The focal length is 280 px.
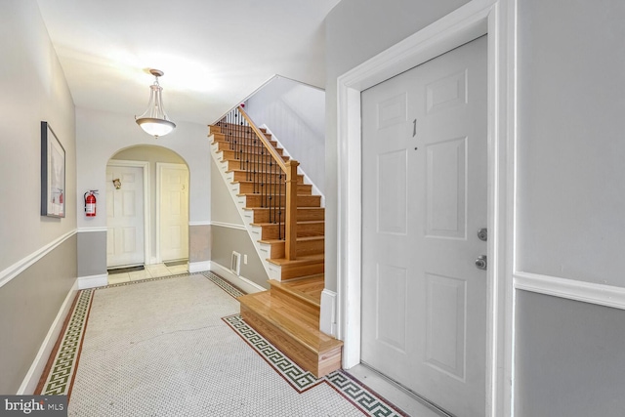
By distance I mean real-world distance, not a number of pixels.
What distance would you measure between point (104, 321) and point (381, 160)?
9.56 ft

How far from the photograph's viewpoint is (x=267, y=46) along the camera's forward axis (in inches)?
94.2

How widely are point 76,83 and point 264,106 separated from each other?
3.15 metres

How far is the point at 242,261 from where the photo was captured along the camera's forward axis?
373 cm

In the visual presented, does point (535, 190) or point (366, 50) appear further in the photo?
point (366, 50)

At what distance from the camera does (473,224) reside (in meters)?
1.33

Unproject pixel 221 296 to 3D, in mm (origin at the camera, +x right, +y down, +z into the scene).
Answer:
(-1109, 1067, 3451)

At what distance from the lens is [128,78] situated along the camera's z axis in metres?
2.95

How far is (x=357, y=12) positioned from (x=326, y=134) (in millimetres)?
752

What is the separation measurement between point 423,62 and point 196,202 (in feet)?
13.5

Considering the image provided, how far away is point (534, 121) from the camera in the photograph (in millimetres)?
1035

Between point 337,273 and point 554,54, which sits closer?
point 554,54

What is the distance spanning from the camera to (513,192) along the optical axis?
108 cm

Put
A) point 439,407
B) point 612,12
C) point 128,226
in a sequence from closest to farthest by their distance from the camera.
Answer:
point 612,12 < point 439,407 < point 128,226

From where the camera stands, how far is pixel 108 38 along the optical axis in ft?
7.34

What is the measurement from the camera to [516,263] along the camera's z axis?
3.54 ft

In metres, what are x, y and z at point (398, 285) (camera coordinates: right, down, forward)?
(0.51, 0.46, 1.69)

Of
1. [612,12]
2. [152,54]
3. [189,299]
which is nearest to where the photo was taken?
[612,12]

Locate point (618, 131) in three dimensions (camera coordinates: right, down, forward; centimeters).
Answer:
(94, -24, 87)

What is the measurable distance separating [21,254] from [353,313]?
194 cm

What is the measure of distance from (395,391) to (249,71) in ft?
9.63

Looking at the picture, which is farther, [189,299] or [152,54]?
[189,299]

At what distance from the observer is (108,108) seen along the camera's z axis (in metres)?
3.86
